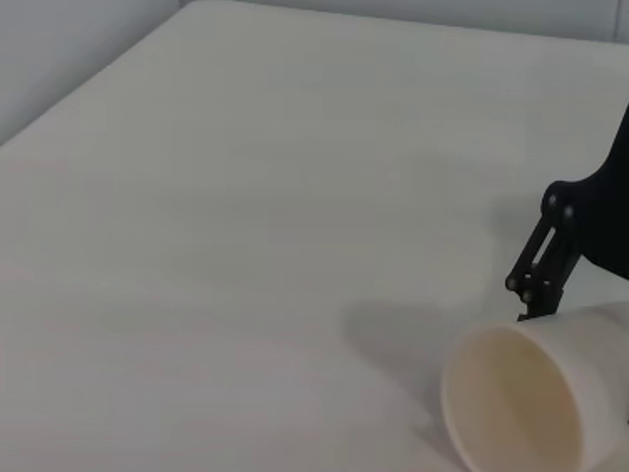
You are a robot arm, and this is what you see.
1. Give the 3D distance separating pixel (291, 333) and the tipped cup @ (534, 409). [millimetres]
134mm.
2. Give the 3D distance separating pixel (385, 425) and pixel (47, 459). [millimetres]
140mm.
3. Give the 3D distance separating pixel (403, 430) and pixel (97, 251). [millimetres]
210mm.
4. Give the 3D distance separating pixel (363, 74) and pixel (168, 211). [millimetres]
256mm.
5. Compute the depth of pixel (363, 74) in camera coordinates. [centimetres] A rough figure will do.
79cm.
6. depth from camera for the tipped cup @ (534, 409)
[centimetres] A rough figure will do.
41cm.
